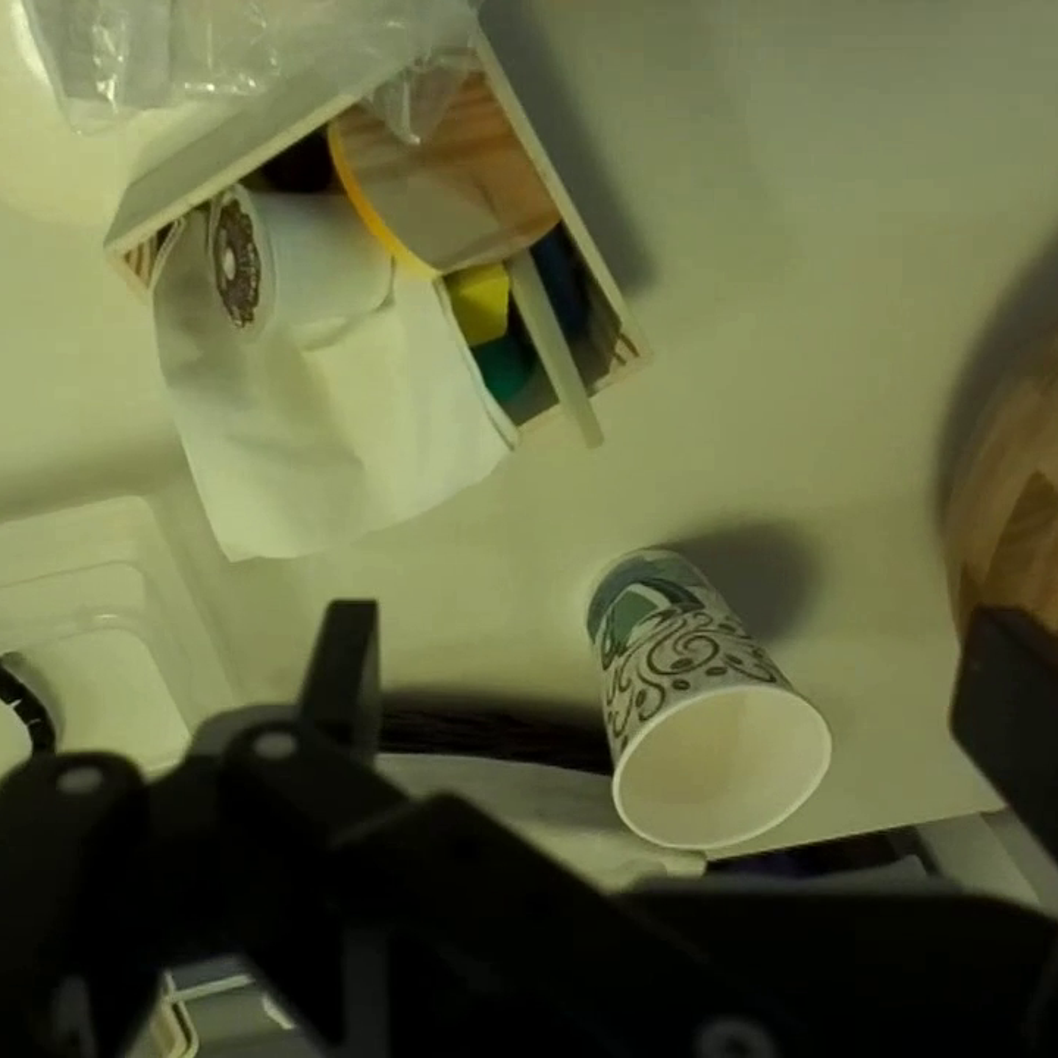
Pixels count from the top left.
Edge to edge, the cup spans eight centimetres.
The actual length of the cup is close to twelve centimetres.
